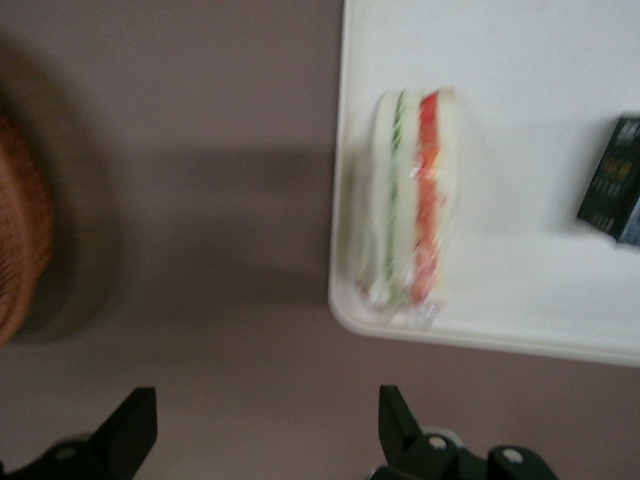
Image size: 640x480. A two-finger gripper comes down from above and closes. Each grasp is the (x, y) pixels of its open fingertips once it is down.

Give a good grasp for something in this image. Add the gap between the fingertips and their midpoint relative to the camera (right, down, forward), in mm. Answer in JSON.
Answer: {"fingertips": [[351, 196], [466, 206]], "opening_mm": 70, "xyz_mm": [53, -27, 239]}

